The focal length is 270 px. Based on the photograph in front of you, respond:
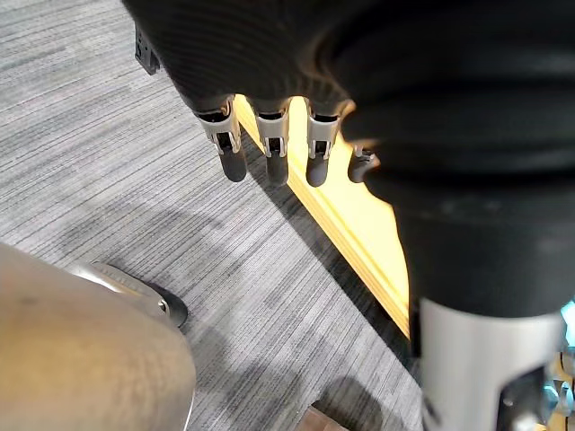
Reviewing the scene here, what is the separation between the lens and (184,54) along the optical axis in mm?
68

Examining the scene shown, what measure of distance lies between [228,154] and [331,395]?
0.66 meters

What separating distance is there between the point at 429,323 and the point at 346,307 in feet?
2.22

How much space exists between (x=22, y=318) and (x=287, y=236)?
0.56 meters

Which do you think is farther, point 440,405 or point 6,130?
point 6,130

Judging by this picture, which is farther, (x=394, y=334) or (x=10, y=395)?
(x=394, y=334)

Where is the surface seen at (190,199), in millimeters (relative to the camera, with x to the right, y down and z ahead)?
(-227, -54, 591)

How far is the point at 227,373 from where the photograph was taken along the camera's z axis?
54.3 cm

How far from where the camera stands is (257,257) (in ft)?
2.04

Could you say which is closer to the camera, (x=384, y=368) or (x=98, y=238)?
(x=98, y=238)

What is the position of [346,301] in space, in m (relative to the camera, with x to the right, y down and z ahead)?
(0.133, 0.199, 0.703)

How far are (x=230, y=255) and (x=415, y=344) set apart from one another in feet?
1.84

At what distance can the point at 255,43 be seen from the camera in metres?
0.06

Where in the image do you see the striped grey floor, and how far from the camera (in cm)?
(136, 206), 54.4 cm

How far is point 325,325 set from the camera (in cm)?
66.1

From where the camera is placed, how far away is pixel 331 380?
0.64m

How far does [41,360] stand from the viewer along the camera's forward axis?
108 millimetres

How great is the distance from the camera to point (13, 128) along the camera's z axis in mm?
491
